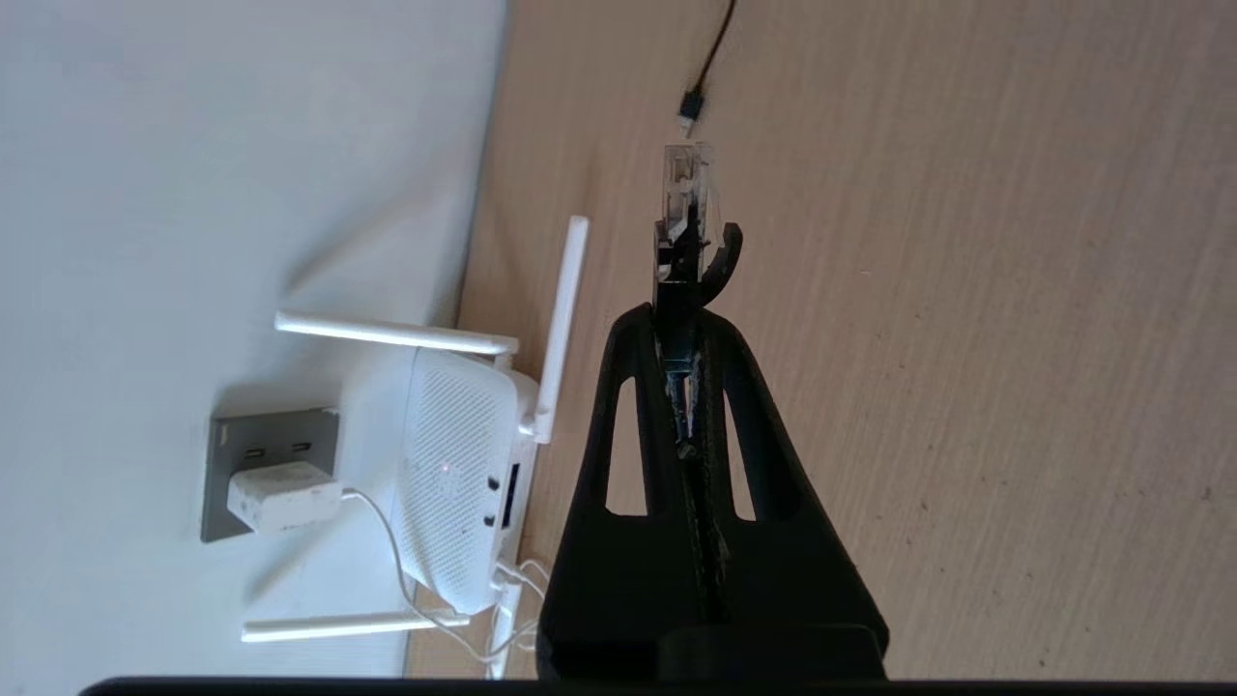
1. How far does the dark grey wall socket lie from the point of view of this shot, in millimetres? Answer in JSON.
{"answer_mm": 431}
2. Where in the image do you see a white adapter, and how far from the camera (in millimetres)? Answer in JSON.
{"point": [284, 496], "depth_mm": 418}
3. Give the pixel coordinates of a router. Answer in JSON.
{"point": [455, 483]}
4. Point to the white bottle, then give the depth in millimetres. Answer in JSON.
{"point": null, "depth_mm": null}
